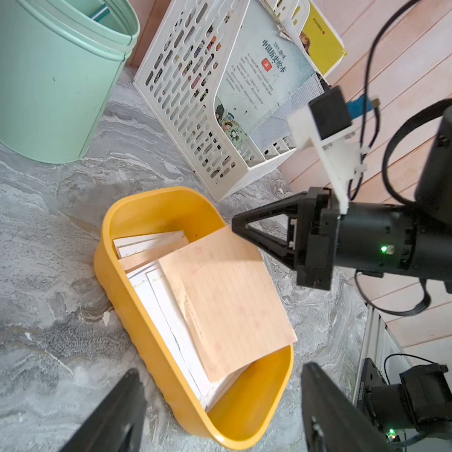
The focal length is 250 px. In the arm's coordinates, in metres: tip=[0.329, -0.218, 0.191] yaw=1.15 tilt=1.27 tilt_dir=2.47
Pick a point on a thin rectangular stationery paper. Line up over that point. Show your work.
Thin rectangular stationery paper: pixel (228, 297)
Where the gripper would land: (87, 423)
Offset right in the image ~ 0.093 m
Offset up in the image ~ 0.104 m
Image right, in the arm's axes = (cos(yaw), sin(yaw)) = (cos(1.15), sin(1.15)) = (0.408, 0.913)
Image up, in the arm's axes = (-sin(yaw), cos(yaw)) = (-0.913, 0.408)
Move = offset right * image right + offset up * image up = 0.093 * (0.408, 0.913) + 0.104 * (-0.913, 0.408) = (-0.057, 0.127) m
Goal = tip + move = (0.329, -0.218) + (-0.057, 0.127) = (0.272, -0.091) m
Length of the move = sqrt((-0.057)**2 + 0.127**2) = 0.139 m
Lined up already (within 0.02 m)? 0.139 >= 0.02, so no
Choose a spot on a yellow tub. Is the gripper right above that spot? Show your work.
Yellow tub: pixel (149, 203)
Where the gripper would land: (87, 423)
Offset right in the image ~ -0.012 m (measured parallel to the ground, though from here the point appears right of the landing spot)
Offset up in the image ~ 0.178 m
Image right, in the arm's axes = (cos(yaw), sin(yaw)) = (cos(1.15), sin(1.15)) = (0.408, 0.913)
Image up, in the arm's axes = (-sin(yaw), cos(yaw)) = (-0.913, 0.408)
Move = offset right * image right + offset up * image up = -0.012 * (0.408, 0.913) + 0.178 * (-0.913, 0.408) = (-0.167, 0.062) m
Goal = tip + move = (0.329, -0.218) + (-0.167, 0.062) = (0.162, -0.156) m
Length of the move = sqrt((-0.167)**2 + 0.062**2) = 0.178 m
Lined up (within 0.02 m)? 0.178 >= 0.02, so no
